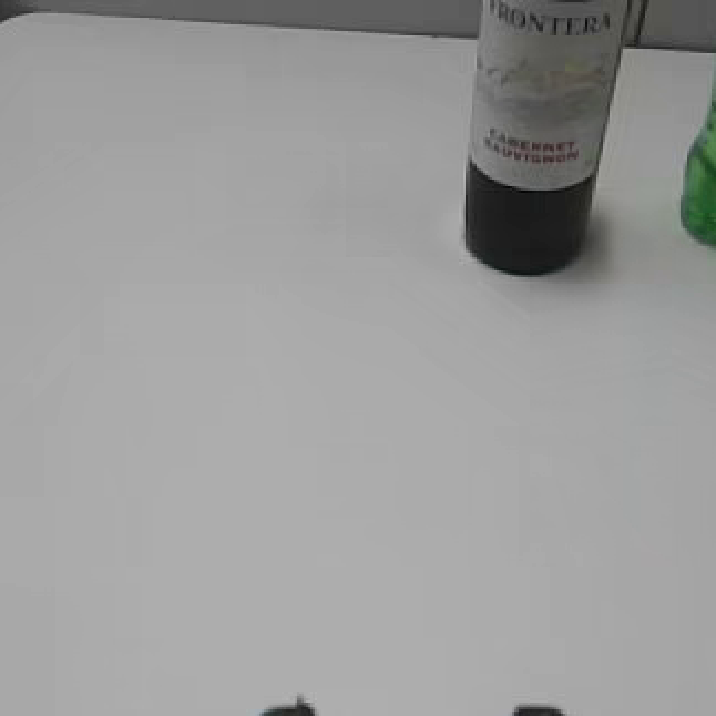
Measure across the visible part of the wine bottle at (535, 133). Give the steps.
Actual size: about 6.0 cm
Endpoints: (470, 127), (605, 141)
Size in the image = sqrt((605 - 470)^2 + (141 - 127)^2) = 136 px
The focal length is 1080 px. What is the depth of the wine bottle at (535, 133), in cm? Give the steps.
Distance from the camera = focal length * actual size / size in the image = 1080 * 6.0 / 136 = 47.6 cm
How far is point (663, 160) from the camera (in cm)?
59.5
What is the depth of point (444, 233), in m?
0.556
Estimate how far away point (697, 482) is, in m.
0.445
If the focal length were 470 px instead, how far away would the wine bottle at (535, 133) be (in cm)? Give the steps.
Distance from the camera = focal length * actual size / size in the image = 470 * 6.0 / 136 = 20.7 cm
